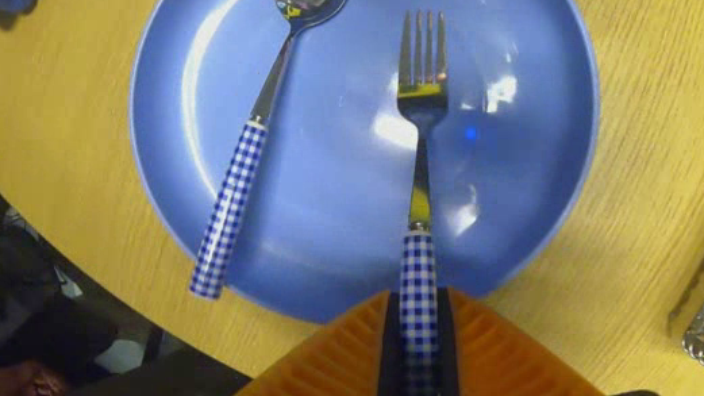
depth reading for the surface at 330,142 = 19.3cm
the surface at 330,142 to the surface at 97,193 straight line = 15.2cm
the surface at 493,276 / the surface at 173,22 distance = 19.3cm
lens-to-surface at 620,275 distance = 18.3cm
